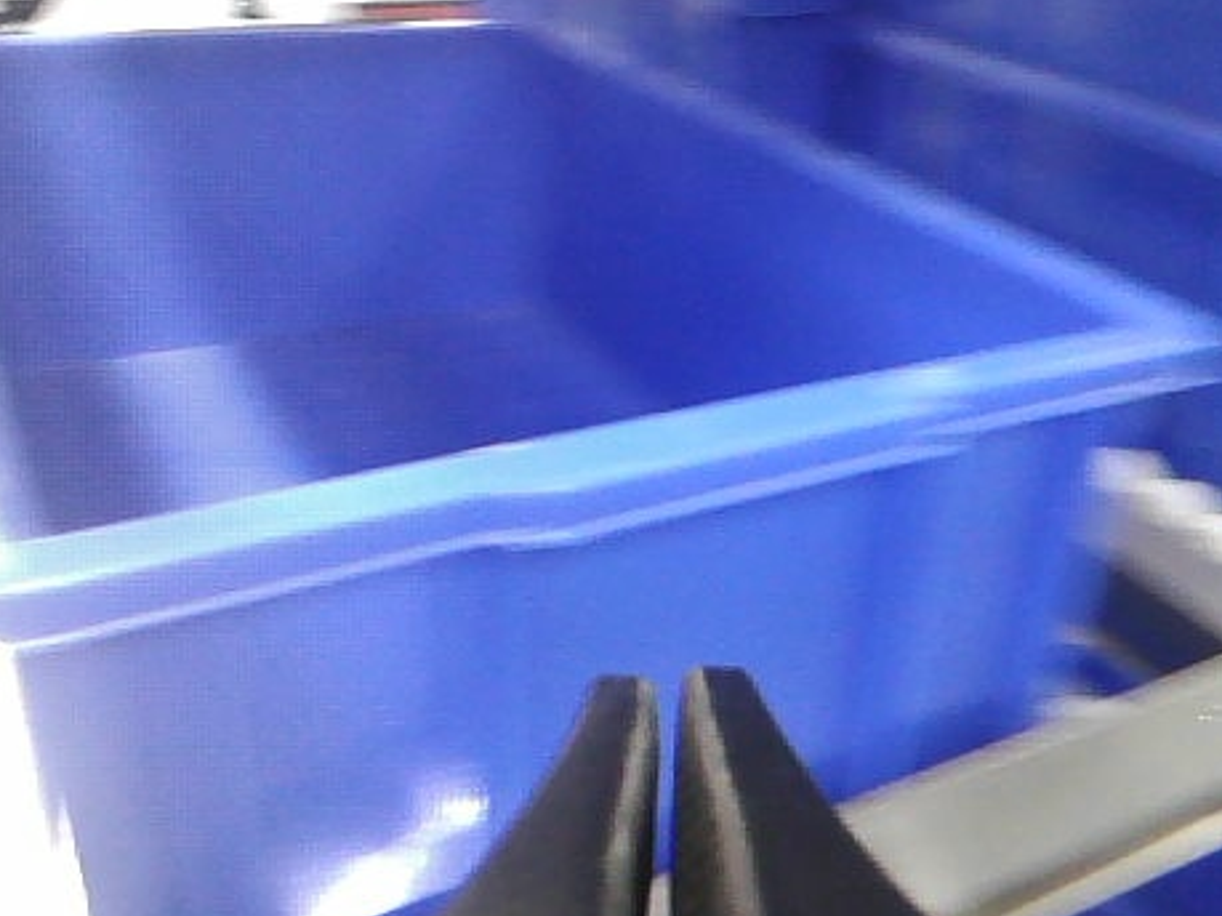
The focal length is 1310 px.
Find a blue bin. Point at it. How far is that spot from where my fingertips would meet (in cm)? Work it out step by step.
Where the fingertips would meet: pixel (675, 760), depth ≈ 12.0 cm
Blue bin: pixel (456, 371), depth ≈ 72.8 cm
Forward = object depth − fingertip depth = 72.8 − 12.0 = 60.8 cm
Right of the fingertips ≈ -12.0 cm
Down from the fingertips ≈ -6.4 cm
Distance = √(forward² + right² + down²) = √(60.8² + (-12.0)² + (-6.4)²) = 62.3 cm
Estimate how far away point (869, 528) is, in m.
0.370
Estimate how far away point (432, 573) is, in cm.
30.4
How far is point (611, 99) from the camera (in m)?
0.670
